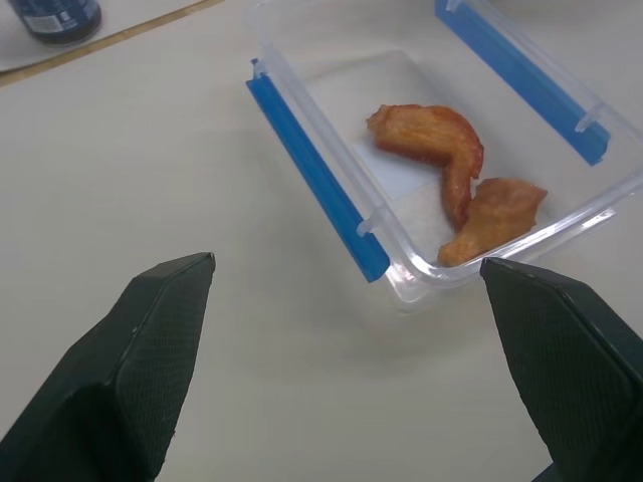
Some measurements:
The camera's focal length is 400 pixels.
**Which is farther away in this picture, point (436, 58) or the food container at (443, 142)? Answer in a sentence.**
Of point (436, 58) and the food container at (443, 142), the more distant from the viewpoint is point (436, 58).

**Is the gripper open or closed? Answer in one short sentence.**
The gripper is open.

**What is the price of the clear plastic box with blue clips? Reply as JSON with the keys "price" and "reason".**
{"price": null, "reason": "The price can't be told from the photo."}

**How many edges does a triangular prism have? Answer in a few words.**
Nine edges.

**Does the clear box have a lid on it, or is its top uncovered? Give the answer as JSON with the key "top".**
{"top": "uncovered"}

